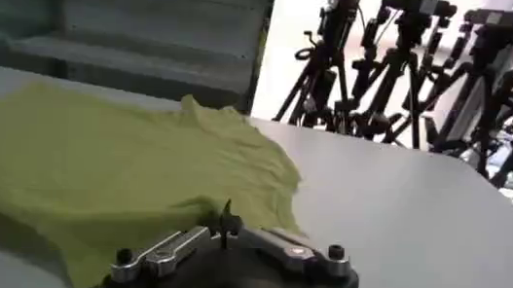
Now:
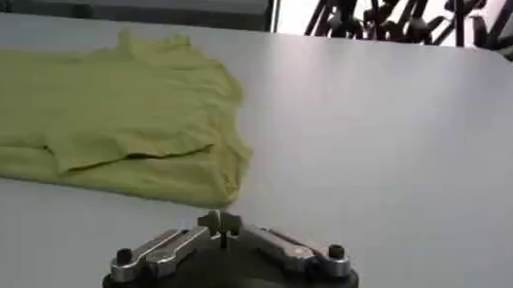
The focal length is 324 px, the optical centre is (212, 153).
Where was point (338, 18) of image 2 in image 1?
[312, 104]
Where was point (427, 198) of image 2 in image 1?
out of view
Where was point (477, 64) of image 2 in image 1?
[451, 172]
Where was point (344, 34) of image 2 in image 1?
[316, 120]
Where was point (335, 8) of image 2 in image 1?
[309, 95]
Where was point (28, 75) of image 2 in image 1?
[5, 139]
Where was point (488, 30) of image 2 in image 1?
[438, 131]
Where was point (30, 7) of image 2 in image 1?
[7, 55]
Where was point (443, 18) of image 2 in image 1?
[401, 115]
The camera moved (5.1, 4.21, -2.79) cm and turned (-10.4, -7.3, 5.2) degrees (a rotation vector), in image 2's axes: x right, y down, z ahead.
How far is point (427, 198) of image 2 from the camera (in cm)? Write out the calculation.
Match in image 1: out of view, so can't triangulate
Depth: about 29.5 cm
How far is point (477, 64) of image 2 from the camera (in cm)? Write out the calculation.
Match in image 1: (451, 172)
Lens distortion: small
Corrected for the turn = (451, 172) rotated by (10.4, 7.3, -5.2) degrees = (524, 85)
Shift in x = 524 - 477 = 47 px
Pixels from centre = 524 - 212 = 312 px
Depth = (focal length * move right - pixels from centre * move ahead) / shift = (324 * 5.1 - 312 * (-2.79)) / 47 = (1652.4 - (-870.48)) / 47 = 2522.88 / 47 = 53.7 cm
